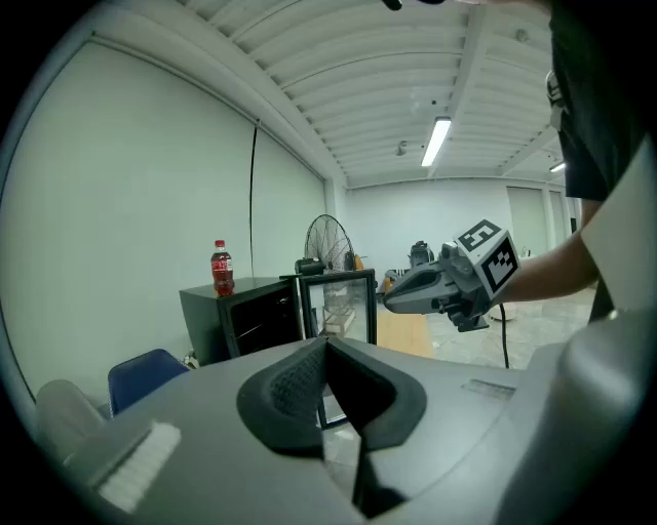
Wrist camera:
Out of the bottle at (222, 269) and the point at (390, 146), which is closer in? The bottle at (222, 269).
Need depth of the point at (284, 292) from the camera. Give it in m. 0.67 m.
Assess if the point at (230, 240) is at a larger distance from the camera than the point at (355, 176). No.
